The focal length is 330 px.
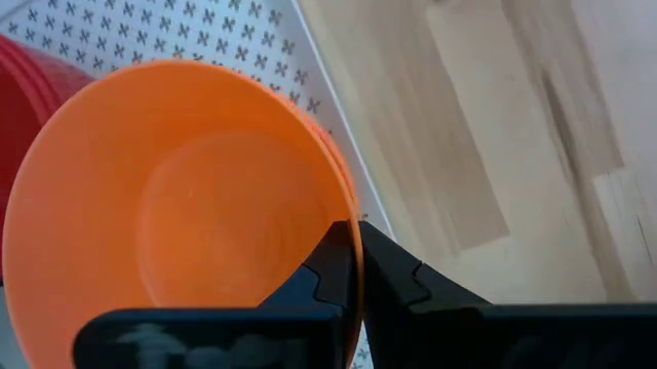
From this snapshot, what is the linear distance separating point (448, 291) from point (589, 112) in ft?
0.474

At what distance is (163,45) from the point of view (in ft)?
0.585

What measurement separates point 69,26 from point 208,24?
0.276 ft

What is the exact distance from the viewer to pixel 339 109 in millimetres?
170

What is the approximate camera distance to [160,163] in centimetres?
13.9

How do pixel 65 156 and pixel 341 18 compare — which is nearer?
pixel 65 156

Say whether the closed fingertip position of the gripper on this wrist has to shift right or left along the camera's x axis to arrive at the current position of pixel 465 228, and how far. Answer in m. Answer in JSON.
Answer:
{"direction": "right", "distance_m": 0.062}

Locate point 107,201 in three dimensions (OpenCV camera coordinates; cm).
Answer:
(-8.7, 0.8, 13.1)

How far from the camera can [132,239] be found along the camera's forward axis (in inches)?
5.52

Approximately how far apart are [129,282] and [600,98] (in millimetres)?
222

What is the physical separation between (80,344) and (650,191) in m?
0.216

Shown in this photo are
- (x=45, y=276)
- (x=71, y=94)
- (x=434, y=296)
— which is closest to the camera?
(x=434, y=296)

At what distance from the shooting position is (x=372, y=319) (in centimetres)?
8.5

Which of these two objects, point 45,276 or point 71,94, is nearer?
point 45,276

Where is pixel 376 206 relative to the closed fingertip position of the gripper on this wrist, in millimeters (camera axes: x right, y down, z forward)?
(15, -6, 66)

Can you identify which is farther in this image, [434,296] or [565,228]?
[565,228]

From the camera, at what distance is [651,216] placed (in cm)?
15.8

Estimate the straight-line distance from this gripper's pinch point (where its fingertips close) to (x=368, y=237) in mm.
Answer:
18

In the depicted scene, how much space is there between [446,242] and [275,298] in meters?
0.138

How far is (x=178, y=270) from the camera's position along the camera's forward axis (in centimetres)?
14.4

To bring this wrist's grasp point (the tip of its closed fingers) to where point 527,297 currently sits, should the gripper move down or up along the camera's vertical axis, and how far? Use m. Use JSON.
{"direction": "down", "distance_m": 0.043}

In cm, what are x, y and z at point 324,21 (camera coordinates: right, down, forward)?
(-0.1, -8.0, 16.5)

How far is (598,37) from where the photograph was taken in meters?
0.147

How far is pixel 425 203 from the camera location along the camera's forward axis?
0.574 ft

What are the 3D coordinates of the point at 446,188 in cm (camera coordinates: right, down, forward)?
(6.1, 0.3, 17.2)

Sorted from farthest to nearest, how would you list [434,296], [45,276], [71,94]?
[71,94] > [45,276] > [434,296]

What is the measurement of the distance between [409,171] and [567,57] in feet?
0.287
